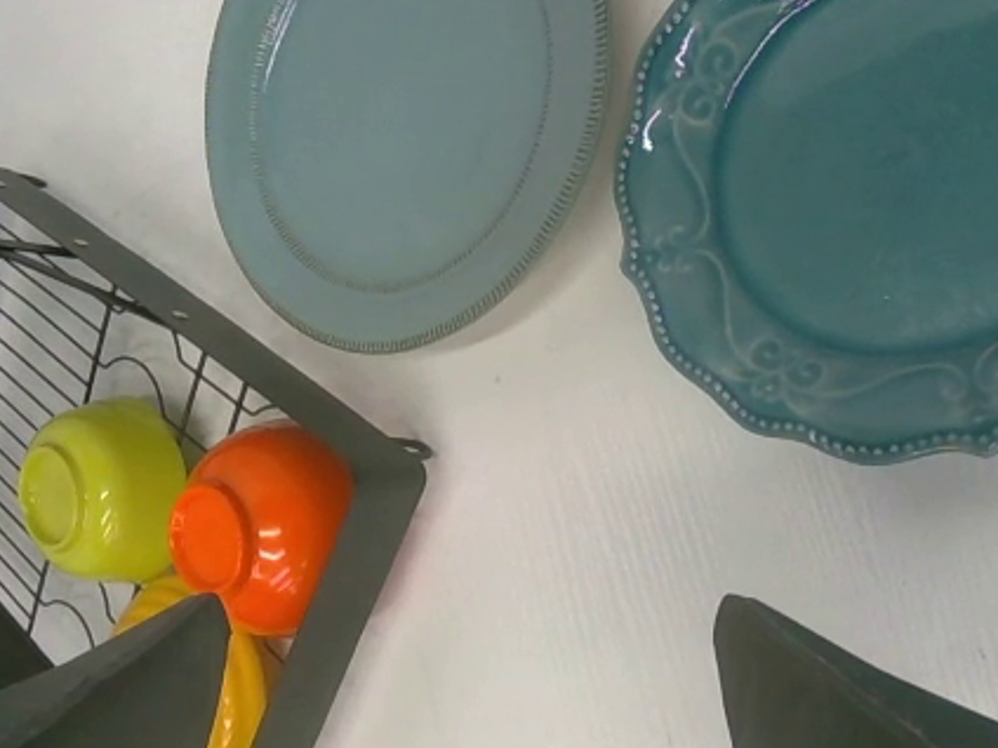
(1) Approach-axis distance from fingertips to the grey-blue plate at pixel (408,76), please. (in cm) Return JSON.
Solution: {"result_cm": 31.7}
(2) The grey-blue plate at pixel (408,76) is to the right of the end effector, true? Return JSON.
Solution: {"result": false}
